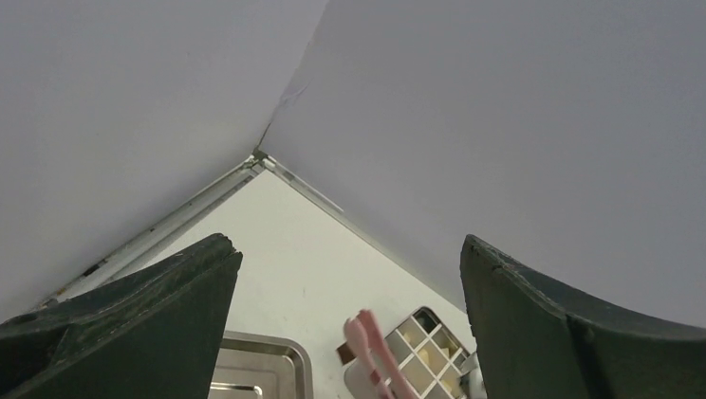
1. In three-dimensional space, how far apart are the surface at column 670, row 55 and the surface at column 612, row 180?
Somewhere around 18.5 cm.
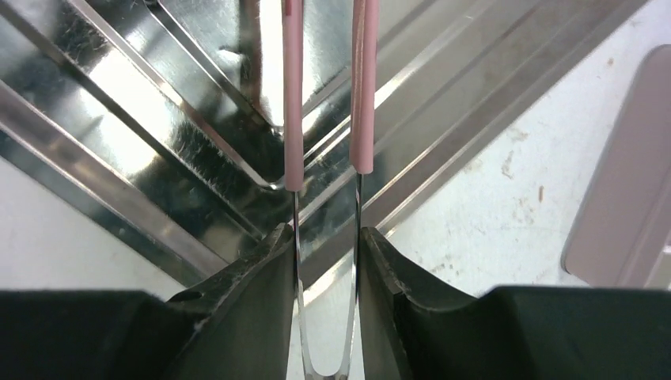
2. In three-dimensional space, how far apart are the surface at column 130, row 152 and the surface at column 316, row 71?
Somewhere around 9.8 cm.
